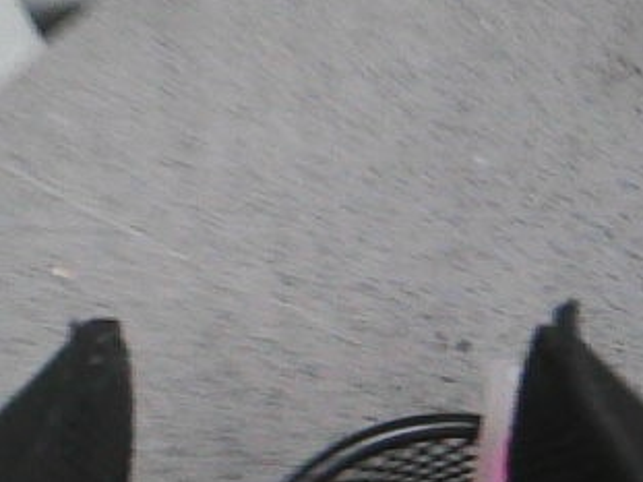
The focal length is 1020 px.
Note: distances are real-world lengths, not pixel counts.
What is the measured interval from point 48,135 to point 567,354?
1.057ft

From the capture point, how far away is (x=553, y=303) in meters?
0.33

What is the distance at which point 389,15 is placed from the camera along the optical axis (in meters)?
0.43

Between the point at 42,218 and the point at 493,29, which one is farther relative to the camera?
the point at 493,29

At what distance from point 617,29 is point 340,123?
0.12 m

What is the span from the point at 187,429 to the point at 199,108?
5.40 inches

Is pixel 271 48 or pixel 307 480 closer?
pixel 307 480

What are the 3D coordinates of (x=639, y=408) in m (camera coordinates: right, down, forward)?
(0.029, 0.015, 0.096)

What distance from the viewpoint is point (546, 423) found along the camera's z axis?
104 millimetres

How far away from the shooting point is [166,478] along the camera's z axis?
11.98 inches

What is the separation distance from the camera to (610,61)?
1.315 feet

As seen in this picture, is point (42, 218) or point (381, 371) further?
point (42, 218)

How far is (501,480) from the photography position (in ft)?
0.60

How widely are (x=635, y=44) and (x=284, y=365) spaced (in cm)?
19.9

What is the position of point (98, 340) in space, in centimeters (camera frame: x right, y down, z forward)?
(-2.3, 1.0, 10.8)

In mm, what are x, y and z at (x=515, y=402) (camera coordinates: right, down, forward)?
(22, 18, 116)

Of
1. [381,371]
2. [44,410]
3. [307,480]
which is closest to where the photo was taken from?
[44,410]

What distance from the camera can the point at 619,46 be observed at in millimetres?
406

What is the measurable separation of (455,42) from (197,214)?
0.13 metres

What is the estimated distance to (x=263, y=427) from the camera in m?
0.31

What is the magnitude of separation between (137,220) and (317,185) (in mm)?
65

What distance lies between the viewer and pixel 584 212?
35.3 cm

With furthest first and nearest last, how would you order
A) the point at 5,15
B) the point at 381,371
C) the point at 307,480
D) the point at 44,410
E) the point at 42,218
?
the point at 5,15 → the point at 42,218 → the point at 381,371 → the point at 307,480 → the point at 44,410
